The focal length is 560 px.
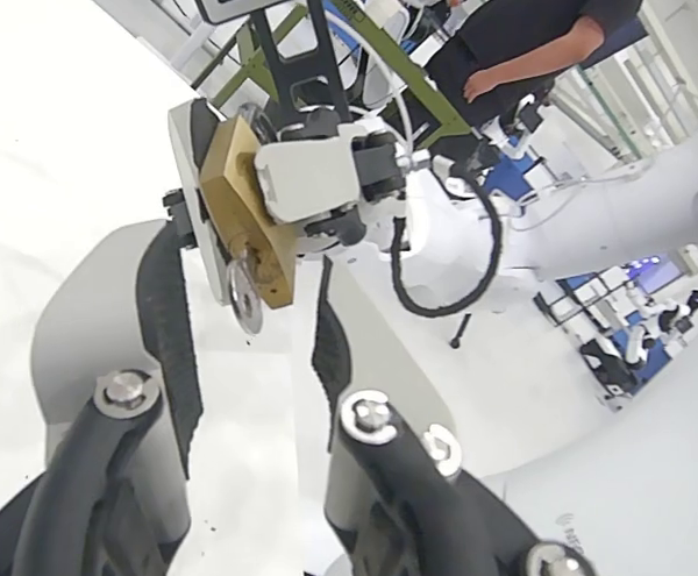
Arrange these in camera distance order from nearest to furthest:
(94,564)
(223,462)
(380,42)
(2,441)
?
(94,564), (2,441), (223,462), (380,42)

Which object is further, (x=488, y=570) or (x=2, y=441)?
(x=2, y=441)

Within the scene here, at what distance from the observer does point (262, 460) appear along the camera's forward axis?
1.223ft

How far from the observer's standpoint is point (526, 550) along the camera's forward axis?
7.9 cm

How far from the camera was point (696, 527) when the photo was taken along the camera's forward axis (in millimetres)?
336

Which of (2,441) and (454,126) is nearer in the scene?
(2,441)

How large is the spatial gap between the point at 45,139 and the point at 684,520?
0.490 m

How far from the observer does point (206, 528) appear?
11.84 inches

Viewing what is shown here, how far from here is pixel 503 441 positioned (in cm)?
292.2

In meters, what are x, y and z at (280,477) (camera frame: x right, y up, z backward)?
(-0.046, -0.129, -0.377)

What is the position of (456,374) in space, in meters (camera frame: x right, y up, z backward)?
(0.554, -0.447, -2.986)

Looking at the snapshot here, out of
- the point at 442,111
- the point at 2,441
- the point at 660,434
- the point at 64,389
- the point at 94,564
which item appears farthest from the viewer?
the point at 442,111

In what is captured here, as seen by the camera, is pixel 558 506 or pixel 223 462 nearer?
pixel 223 462

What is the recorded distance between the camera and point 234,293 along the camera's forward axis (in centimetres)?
14.5

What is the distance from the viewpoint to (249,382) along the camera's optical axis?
16.33 inches

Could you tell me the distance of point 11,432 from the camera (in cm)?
24.0

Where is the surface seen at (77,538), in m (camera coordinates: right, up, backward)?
(-0.034, -0.032, -0.066)

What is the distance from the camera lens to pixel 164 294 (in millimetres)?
105

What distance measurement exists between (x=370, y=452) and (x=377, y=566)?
0.053 ft

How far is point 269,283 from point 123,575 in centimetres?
8.8

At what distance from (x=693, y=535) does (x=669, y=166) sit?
30.9cm

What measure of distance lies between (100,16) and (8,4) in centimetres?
14.6

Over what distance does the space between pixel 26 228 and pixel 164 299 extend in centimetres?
27.5
